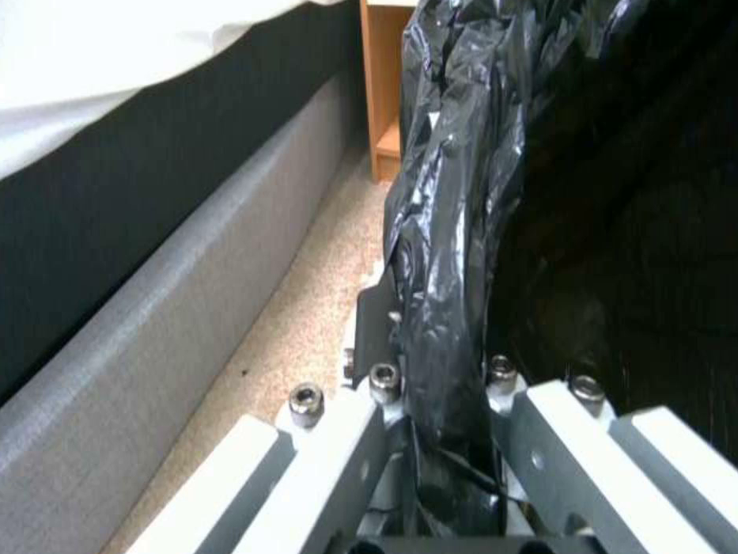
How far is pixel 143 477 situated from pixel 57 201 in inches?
10.61

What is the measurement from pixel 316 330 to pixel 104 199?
317 millimetres

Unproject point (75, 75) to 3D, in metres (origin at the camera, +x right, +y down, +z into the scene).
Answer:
(-0.245, -0.126, 0.316)

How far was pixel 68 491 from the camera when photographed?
1.238ft

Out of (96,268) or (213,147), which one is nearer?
(96,268)

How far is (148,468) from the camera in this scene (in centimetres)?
46.8

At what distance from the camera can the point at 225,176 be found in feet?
1.68

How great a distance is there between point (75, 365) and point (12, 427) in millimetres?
58

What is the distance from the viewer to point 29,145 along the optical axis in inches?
11.74

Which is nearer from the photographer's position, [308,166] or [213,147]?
[213,147]

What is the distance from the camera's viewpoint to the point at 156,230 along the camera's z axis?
436mm

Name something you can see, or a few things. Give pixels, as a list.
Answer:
- crinkly black liner bag (452,233)

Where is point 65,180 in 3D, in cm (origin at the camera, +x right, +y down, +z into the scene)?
(-26.9, -6.4, 33.3)

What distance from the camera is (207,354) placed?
52.1cm

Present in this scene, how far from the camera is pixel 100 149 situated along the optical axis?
353mm

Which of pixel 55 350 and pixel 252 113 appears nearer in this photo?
pixel 55 350

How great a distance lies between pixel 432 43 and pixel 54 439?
43.0cm

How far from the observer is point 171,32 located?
38.4 cm
